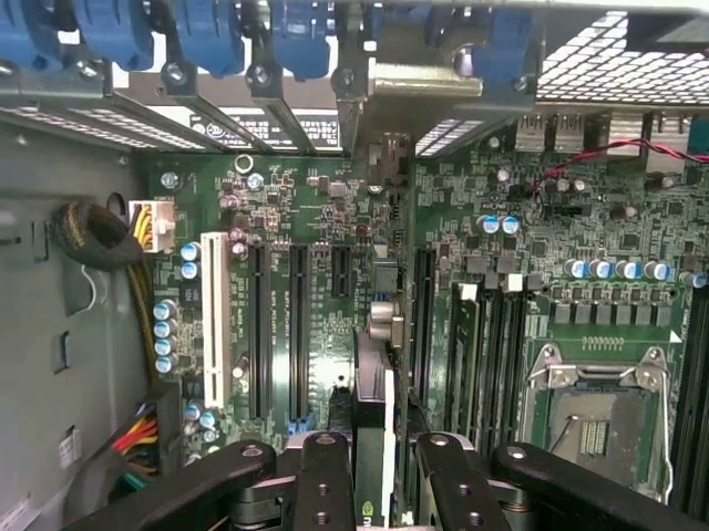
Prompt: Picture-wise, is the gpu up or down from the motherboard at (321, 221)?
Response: down

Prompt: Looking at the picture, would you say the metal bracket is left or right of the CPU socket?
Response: left

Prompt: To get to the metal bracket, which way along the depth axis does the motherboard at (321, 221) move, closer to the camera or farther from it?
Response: closer

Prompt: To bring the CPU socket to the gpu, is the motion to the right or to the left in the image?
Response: left

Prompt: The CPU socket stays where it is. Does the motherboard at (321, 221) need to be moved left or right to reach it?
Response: right

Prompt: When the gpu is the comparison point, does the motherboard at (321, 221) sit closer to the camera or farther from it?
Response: farther

